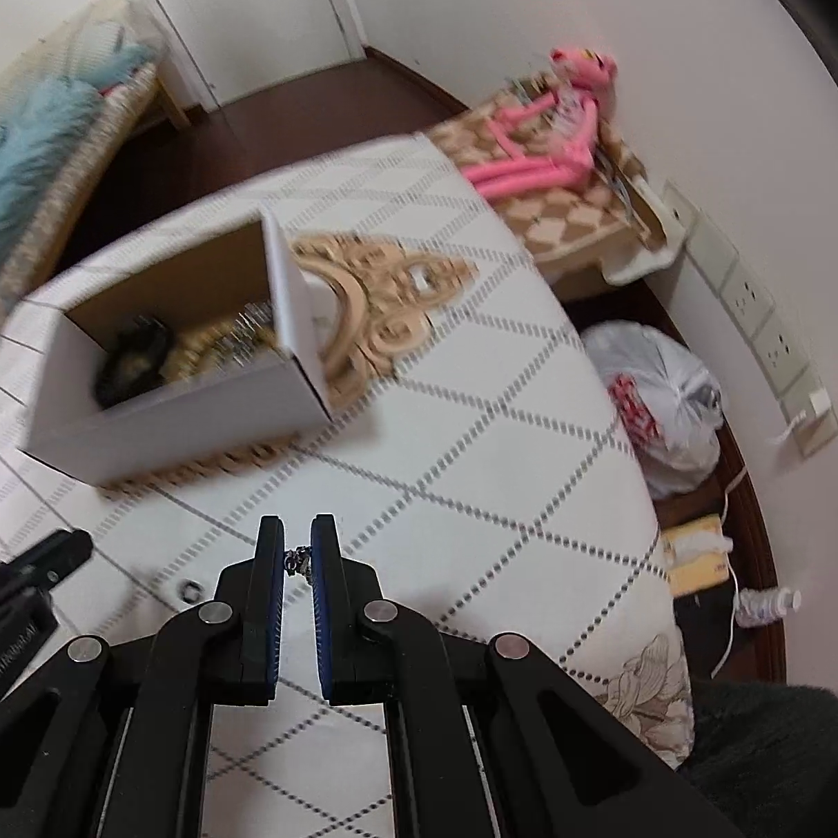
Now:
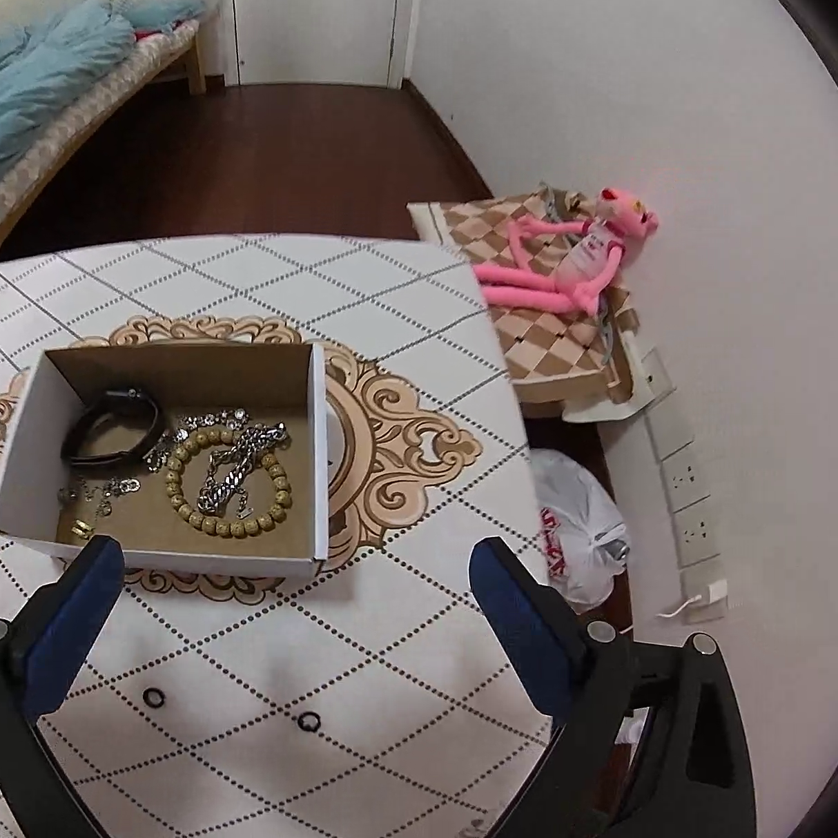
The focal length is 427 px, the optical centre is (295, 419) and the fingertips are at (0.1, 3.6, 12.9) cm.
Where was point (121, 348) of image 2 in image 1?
[117, 287]
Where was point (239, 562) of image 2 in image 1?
[226, 390]
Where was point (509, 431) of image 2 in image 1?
[500, 247]
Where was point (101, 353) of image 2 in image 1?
[104, 298]
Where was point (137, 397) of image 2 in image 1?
[145, 324]
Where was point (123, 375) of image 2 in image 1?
[128, 309]
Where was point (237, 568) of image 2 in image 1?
[241, 422]
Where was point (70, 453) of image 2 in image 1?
[100, 393]
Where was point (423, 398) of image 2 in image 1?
[406, 246]
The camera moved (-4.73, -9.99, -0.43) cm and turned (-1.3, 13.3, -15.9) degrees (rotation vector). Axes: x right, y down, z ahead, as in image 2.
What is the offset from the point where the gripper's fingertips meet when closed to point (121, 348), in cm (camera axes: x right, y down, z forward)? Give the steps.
Same point in image 1: (117, 287)
Lens distortion: too large to triangulate
Depth by eye ≈ 24.0 cm
Right of the camera ≈ -10.5 cm
Down from the camera ≈ -4.3 cm
Offset = (right, down, depth) - fingertips = (-10.5, -4.3, 24.0) - (0.1, 3.6, 12.9) = (-10.6, -7.9, 11.1) cm
Between the fingers? no
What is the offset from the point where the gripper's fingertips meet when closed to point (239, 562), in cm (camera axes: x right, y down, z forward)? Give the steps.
Same point in image 1: (226, 390)
Lens distortion: small
Corrected for the turn = (226, 390) rotated by (1.3, -13.3, 15.9) degrees = (132, 345)
Shift in y = 345 - 562 = -217 px
Pixels from centre = 345 - 419 = -74 px
Depth = (focal length * move down - pixels from centre * move ahead) / shift = (427 * (-9.99) - (-74) * (-0.43)) / (-217) = (-4265.73 - 31.82) / (-217) = -4297.55 / (-217) = 19.8 cm
Right of the camera ≈ -2.7 cm
Down from the camera ≈ 7.0 cm
Offset = (right, down, depth) - fingertips = (-2.7, 7.0, 19.8) - (0.1, 3.6, 12.9) = (-2.8, 3.4, 6.9) cm
Between the fingers? no
